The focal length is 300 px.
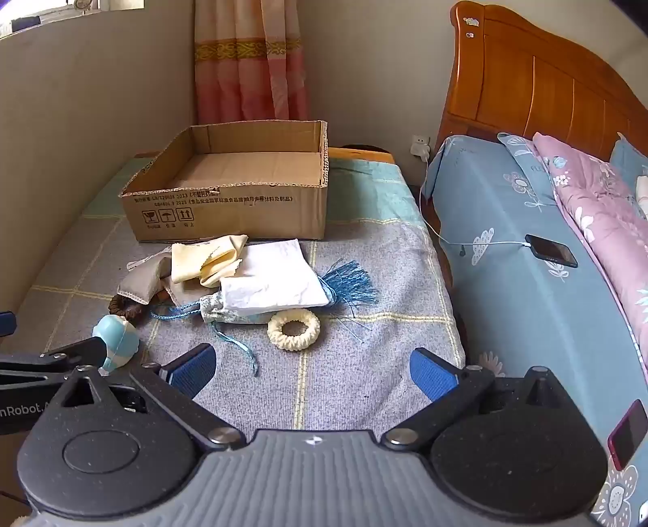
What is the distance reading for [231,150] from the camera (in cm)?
51.2

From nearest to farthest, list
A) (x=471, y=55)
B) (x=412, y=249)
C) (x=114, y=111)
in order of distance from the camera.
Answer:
(x=412, y=249), (x=114, y=111), (x=471, y=55)

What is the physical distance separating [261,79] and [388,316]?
84.4 cm

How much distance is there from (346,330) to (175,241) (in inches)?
9.55

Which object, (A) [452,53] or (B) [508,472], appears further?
(A) [452,53]

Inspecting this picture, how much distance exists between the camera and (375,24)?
0.883m

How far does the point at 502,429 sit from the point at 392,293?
0.265m

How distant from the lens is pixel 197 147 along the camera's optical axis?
50.0 centimetres

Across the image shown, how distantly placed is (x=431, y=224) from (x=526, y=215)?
0.496 metres

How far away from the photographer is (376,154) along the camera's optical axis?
0.555 m

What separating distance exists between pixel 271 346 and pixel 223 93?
0.851 m

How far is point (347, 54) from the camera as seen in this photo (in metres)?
0.995

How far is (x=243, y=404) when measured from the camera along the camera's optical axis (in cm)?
23.2

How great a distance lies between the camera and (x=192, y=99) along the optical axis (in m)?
0.793

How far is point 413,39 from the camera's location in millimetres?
909

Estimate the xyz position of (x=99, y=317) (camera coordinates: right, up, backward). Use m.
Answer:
(-0.245, -0.045, -0.278)

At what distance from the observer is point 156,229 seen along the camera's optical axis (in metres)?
0.342

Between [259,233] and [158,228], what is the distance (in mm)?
132

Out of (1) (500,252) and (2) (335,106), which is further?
(2) (335,106)

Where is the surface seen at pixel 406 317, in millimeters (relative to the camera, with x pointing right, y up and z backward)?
(94, -40, -298)

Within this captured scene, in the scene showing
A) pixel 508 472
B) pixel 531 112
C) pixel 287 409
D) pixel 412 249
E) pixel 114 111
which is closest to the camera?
pixel 508 472

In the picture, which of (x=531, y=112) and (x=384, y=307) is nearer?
(x=384, y=307)

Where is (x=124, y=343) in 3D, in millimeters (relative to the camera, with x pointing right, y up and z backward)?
(-171, -58, -228)
